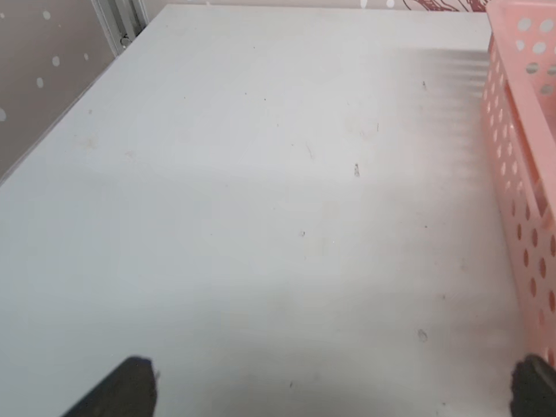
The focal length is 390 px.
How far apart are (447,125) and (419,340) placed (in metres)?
0.163

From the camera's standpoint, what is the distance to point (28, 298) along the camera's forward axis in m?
0.233

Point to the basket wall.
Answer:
(534, 184)

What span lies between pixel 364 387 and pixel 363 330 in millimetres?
24

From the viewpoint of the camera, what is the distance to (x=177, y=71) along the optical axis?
0.367 metres

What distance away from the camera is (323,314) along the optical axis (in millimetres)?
203

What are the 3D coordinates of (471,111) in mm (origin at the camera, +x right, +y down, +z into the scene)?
(156, -73, 286)

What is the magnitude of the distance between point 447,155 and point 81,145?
270 millimetres

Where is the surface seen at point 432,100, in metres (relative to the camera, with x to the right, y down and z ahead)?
(0.130, -0.084, 0.299)

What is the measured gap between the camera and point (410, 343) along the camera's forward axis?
187mm

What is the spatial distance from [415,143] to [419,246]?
0.282 feet

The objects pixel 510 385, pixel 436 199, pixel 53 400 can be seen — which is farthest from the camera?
pixel 436 199

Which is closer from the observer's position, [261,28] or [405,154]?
[405,154]

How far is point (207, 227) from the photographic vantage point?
0.809ft

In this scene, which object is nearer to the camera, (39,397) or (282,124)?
(39,397)

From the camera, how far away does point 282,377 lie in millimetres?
188

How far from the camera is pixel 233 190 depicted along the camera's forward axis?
10.35 inches

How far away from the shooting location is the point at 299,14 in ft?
1.388
